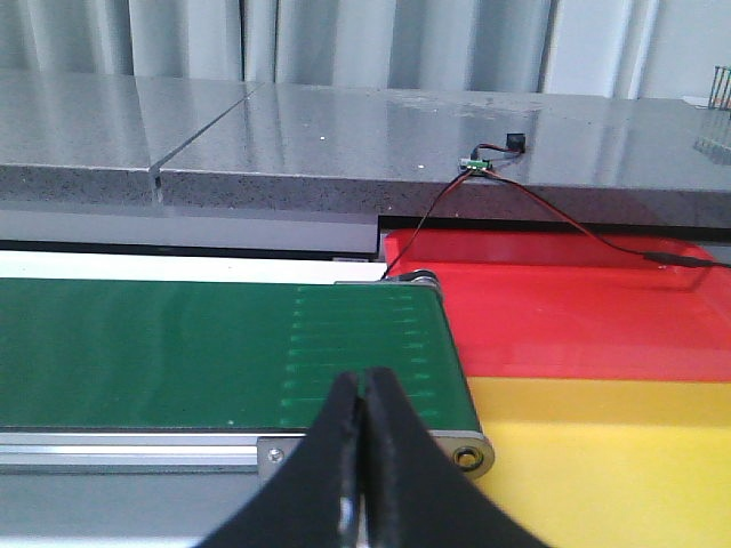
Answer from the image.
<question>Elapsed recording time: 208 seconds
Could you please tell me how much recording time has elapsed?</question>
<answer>The elapsed recording time is 208 seconds.</answer>
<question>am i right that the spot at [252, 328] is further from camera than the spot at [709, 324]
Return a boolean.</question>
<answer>False</answer>
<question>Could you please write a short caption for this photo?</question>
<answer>A dark gripper points toward a workspace with green, red and yellow surfaces.</answer>
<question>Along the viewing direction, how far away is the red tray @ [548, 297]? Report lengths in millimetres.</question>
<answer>The camera is 536 mm from the red tray @ [548, 297].</answer>
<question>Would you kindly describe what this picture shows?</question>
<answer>A dark, blurry gripper is in the foreground, facing a green panel with metal edging, red and yellow areas to its right, and a thin red and black cable running over a grey speckled slab behind.</answer>
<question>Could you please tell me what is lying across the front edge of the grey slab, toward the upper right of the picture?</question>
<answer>It is a thin red and black cable with a small green connector.</answer>
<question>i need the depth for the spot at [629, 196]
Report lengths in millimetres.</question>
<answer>It's 558 mm away.</answer>
